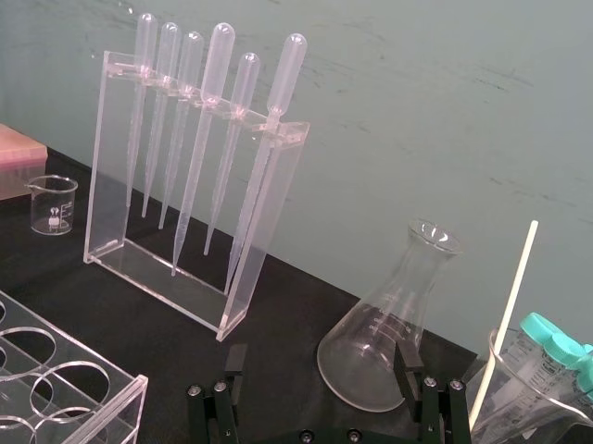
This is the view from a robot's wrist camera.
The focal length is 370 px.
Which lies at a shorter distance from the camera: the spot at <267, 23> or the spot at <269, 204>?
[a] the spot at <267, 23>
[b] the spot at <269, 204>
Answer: b
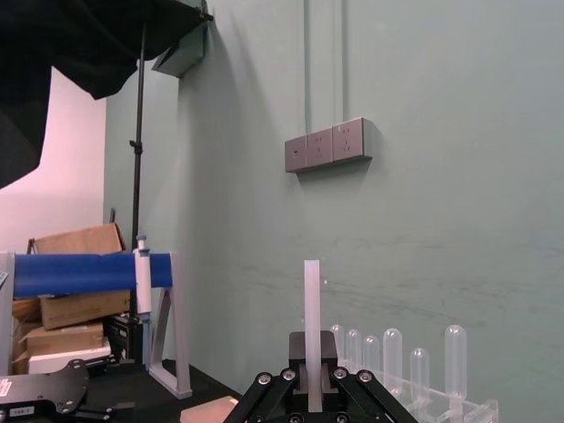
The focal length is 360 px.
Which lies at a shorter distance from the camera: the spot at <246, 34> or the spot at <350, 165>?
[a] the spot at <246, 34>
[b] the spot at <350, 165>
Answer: b
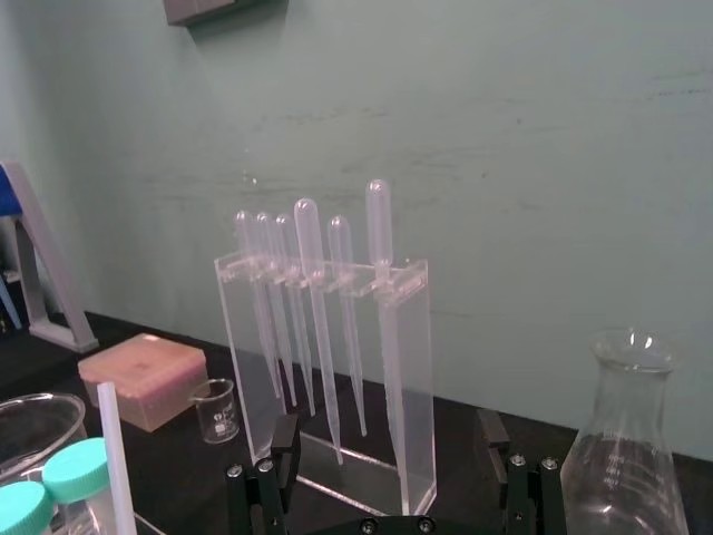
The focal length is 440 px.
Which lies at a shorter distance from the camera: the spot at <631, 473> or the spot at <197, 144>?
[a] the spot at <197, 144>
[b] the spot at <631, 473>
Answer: b
